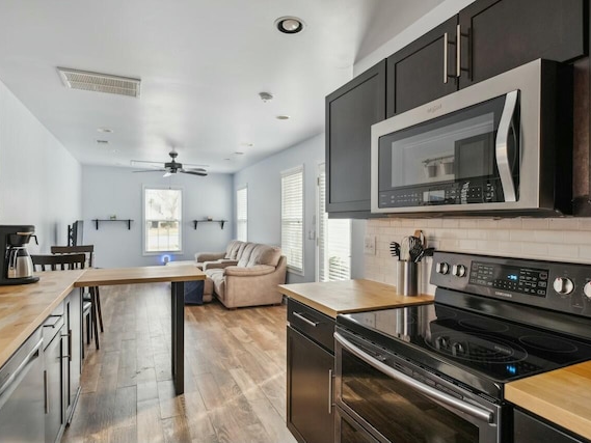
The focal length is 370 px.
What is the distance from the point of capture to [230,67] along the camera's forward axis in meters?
2.93

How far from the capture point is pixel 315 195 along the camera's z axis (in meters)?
5.27

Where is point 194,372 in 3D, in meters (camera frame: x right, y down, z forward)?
(-0.87, 1.30, 3.17)

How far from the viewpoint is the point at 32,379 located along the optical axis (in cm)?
151

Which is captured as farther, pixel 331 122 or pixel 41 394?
pixel 331 122

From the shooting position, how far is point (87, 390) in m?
2.82

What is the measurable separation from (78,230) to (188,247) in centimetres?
244

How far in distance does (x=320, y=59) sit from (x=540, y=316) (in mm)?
2217

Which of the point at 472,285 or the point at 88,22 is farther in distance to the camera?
the point at 88,22

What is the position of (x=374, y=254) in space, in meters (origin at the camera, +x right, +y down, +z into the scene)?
(0.53, 0.22, 2.52)

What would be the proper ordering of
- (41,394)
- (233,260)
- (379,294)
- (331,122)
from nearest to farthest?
(41,394) < (379,294) < (331,122) < (233,260)

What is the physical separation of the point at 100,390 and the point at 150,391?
39 cm

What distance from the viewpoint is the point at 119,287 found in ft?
23.5

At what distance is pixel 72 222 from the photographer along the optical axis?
21.8 feet

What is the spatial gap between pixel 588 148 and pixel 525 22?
0.50 meters

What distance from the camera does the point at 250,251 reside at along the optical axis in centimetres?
650

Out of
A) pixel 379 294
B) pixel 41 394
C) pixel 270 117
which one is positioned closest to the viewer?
pixel 41 394

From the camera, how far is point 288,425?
2185 millimetres

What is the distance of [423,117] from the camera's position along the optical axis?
159 centimetres

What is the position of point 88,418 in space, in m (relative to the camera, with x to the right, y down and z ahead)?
(-1.37, 1.30, 2.43)

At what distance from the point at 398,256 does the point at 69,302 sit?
1.99 meters

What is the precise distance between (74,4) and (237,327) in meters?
3.59

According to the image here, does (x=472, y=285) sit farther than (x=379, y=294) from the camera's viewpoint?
No
